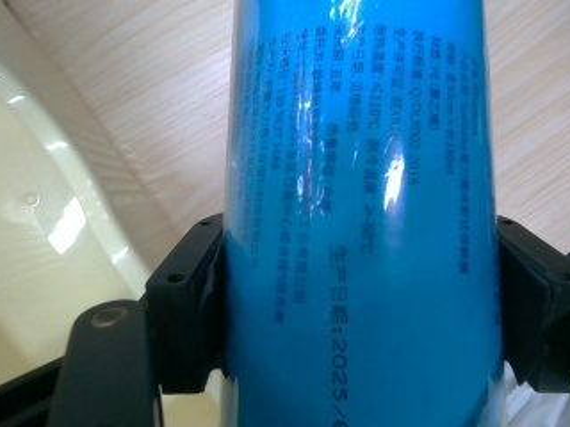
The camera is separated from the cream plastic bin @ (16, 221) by twenty-nine centimetres.
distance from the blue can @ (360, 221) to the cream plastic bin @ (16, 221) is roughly thirty centimetres
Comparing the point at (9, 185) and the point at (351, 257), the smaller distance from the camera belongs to the point at (351, 257).
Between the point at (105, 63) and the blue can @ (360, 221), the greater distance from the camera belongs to the point at (105, 63).
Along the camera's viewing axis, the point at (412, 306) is six centimetres out.
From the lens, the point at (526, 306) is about seven centimetres away.
